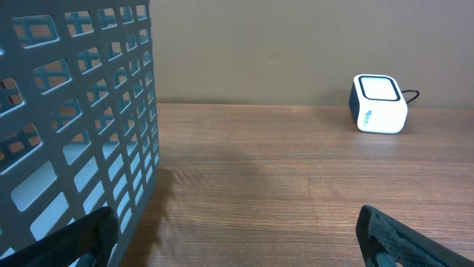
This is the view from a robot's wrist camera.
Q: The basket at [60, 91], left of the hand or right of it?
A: left
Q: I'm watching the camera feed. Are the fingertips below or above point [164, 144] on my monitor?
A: below
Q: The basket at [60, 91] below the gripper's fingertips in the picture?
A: no
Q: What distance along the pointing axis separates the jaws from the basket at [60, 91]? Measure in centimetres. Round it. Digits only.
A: 6
